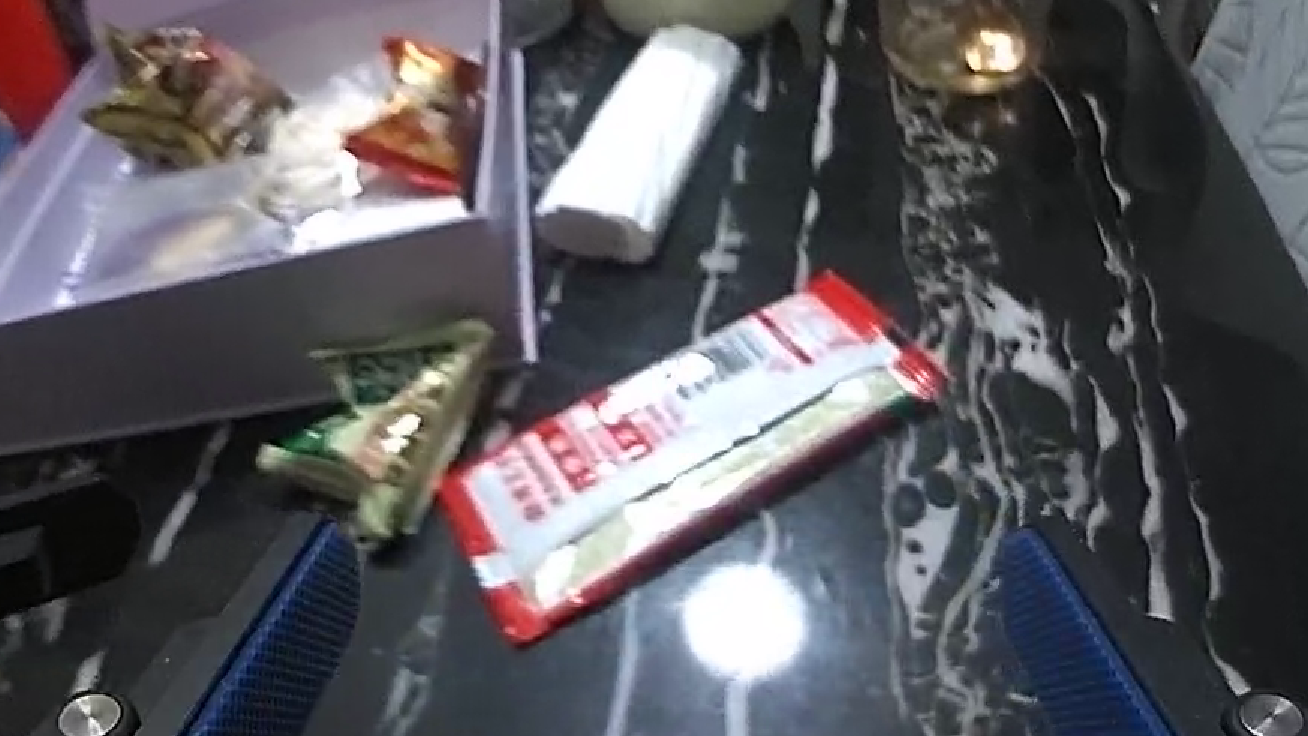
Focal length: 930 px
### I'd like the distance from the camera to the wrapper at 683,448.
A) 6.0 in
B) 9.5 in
B) 9.5 in

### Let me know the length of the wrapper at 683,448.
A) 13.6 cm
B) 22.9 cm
A) 13.6 cm

